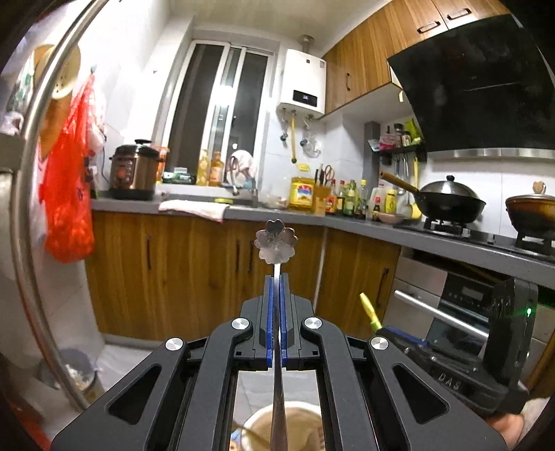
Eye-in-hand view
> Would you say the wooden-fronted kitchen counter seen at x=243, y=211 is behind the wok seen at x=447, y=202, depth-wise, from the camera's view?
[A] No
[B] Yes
[B] Yes
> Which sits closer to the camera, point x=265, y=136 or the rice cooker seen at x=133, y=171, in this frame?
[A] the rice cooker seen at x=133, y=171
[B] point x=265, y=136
[A] the rice cooker seen at x=133, y=171
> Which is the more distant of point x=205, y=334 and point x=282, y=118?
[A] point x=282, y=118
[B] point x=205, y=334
[A] point x=282, y=118
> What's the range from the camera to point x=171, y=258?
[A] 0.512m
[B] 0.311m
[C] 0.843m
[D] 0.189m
[C] 0.843m
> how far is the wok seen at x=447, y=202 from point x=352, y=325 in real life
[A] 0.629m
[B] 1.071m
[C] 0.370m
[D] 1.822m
[A] 0.629m
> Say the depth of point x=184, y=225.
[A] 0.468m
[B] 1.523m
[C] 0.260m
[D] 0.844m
[D] 0.844m
